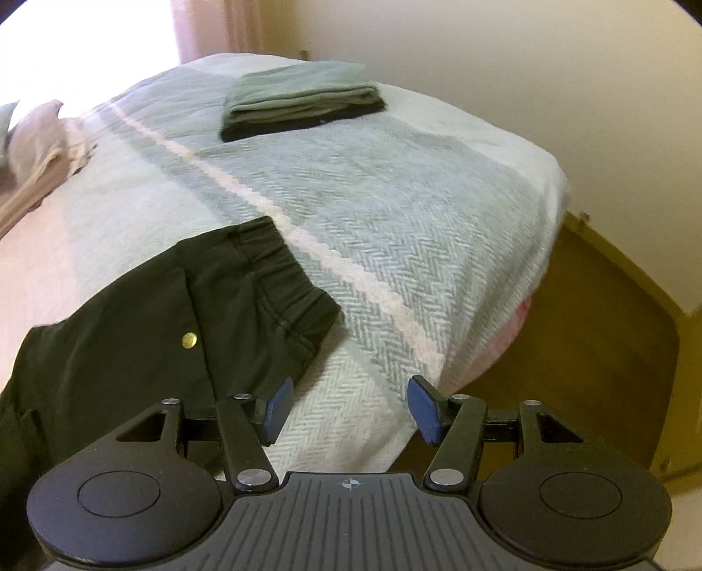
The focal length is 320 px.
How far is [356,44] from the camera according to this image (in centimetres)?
141.2

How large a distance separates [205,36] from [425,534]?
2012 mm

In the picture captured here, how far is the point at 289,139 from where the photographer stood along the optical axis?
0.499 metres

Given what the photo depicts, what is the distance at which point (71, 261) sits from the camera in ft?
1.202

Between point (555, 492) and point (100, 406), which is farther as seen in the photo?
point (100, 406)

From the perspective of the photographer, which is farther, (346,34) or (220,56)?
(346,34)

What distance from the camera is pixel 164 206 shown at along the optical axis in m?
0.417

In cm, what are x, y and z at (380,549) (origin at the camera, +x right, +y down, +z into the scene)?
(0.6, 3.9, 3.9)

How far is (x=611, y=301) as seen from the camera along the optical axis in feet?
3.188

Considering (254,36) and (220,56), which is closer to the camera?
(220,56)

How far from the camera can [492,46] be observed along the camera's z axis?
0.938m

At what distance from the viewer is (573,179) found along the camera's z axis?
1.046 meters

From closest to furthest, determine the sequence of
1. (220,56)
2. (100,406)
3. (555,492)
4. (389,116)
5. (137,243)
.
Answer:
(555,492) → (100,406) → (137,243) → (389,116) → (220,56)

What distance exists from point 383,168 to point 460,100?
1.169 metres

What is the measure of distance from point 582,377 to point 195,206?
110.1 cm

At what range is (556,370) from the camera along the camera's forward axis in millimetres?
838

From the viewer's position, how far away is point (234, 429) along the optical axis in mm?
75

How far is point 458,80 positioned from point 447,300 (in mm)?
1358

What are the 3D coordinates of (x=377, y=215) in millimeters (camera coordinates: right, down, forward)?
(39, -94, 374)

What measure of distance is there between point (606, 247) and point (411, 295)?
4.293 feet

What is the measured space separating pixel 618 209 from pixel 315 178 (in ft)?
4.097

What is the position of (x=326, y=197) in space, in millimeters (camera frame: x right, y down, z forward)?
(-21, -123, 403)

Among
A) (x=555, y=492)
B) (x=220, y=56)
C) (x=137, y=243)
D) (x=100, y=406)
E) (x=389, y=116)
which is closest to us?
(x=555, y=492)
